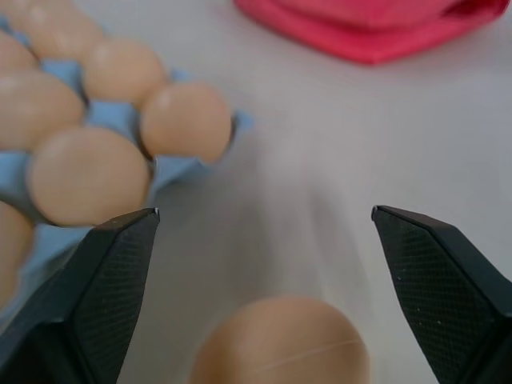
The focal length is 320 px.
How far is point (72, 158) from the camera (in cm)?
10.8
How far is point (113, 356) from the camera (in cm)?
6.6
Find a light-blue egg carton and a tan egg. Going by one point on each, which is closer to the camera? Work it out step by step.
Light-blue egg carton: at (54, 243), depth ≈ 9.9 cm
Tan egg: at (186, 116), depth ≈ 14.1 cm
Compare the depths: 9.9 < 14.1
Closer to the camera: light-blue egg carton
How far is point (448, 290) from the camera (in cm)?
6.6
